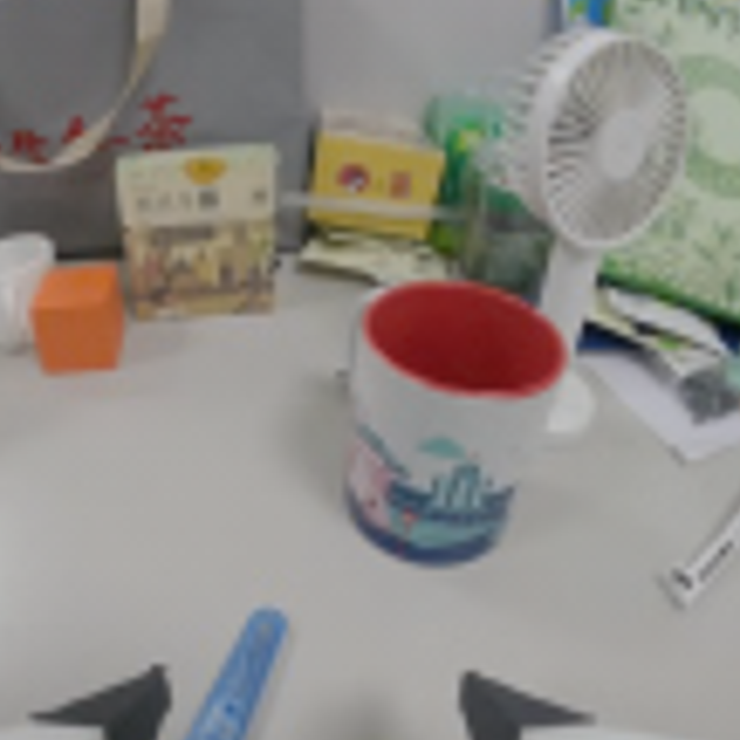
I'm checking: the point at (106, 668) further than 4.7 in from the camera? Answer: Yes.
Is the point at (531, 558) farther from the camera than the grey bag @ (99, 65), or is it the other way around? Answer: The grey bag @ (99, 65).
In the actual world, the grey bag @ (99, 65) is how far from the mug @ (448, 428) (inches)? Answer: 12.5 in.
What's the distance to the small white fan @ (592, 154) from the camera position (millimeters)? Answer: 251 mm.
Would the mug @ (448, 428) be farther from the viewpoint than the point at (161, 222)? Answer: No.
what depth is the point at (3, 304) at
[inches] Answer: 12.8 in.
